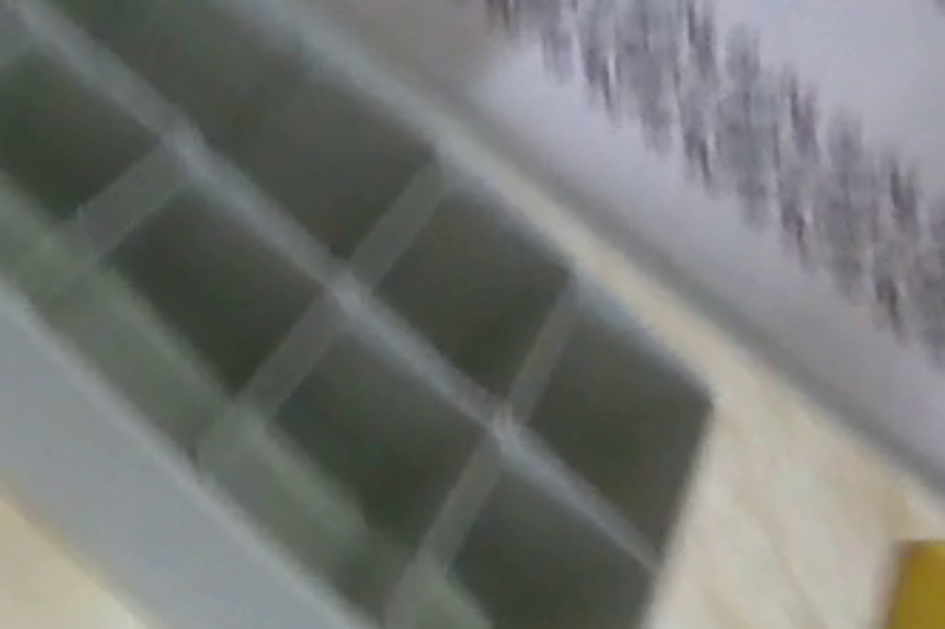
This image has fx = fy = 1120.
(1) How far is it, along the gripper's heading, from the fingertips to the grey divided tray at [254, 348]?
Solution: about 0.229 metres
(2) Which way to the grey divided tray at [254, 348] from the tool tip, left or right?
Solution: left
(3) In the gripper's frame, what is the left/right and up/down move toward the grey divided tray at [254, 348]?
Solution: left by 0.032 metres / down by 0.134 metres
